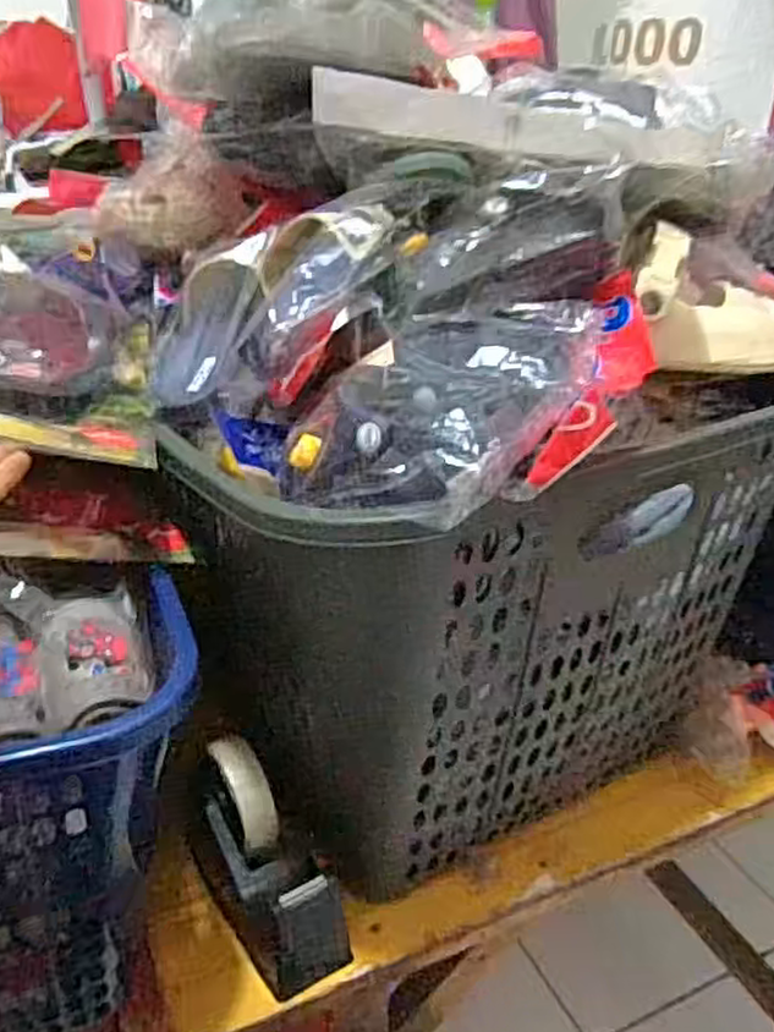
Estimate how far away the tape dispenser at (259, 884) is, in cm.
56.9
